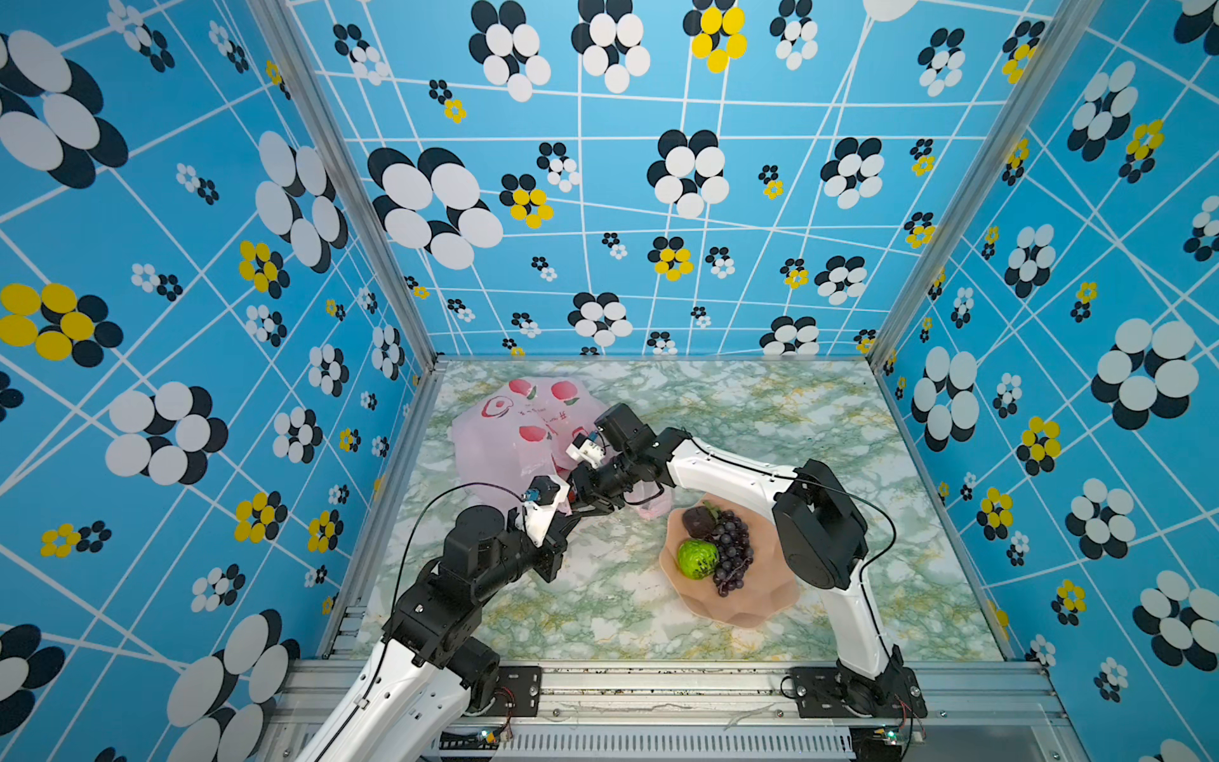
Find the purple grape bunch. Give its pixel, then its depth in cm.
(733, 567), 83.0 cm
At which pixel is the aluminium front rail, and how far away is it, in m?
(618, 710), 0.739 m
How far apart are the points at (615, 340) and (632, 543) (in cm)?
55.0
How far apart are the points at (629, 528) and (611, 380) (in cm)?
39.7
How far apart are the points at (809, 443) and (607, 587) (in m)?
0.554
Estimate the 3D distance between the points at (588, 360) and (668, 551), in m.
0.575
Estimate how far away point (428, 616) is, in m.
0.521
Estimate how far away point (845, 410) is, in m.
1.122
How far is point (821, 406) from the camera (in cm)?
113.1
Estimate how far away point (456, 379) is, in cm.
118.9
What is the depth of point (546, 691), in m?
0.770
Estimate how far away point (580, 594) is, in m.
0.854
